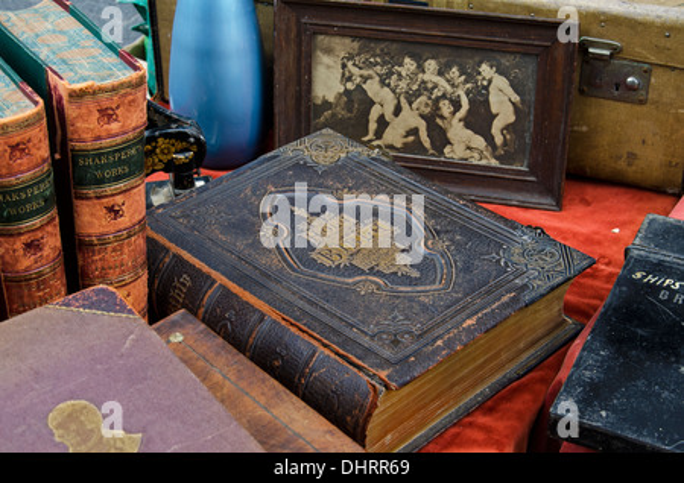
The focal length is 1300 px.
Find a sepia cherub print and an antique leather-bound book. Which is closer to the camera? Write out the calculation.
Sepia cherub print: pixel (426, 99), depth ≈ 133.5 cm
Antique leather-bound book: pixel (364, 287), depth ≈ 110.2 cm
Comparison: 110.2 < 133.5
Closer to the camera: antique leather-bound book
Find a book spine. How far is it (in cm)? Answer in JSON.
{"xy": [105, 181], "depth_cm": 101.8}
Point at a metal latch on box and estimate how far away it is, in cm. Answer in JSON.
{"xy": [611, 73], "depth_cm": 133.9}
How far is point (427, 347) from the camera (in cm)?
104.2
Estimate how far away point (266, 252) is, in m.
1.14
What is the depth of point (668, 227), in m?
1.15
